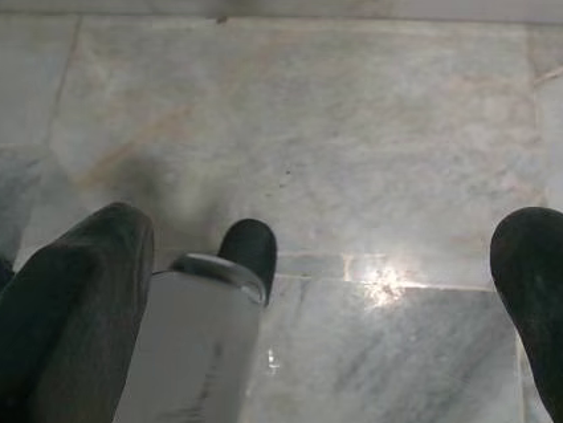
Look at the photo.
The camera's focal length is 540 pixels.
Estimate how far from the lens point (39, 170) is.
Approx. 0.655 m
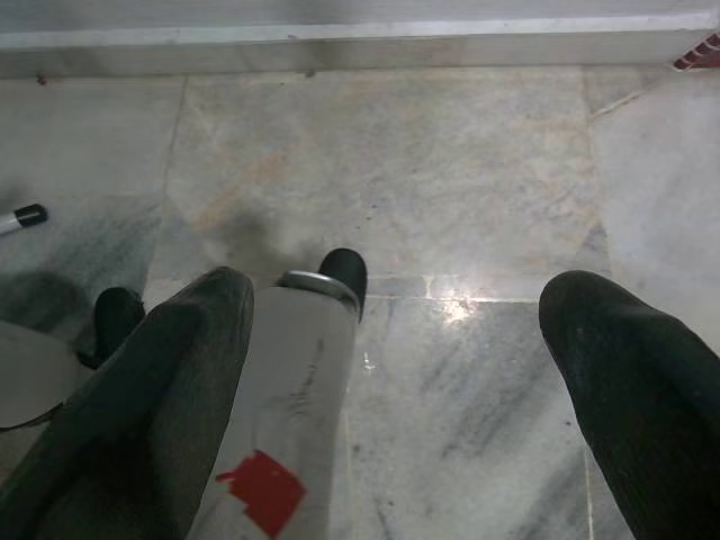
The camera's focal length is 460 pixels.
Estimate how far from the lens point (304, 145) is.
Approx. 0.637 m
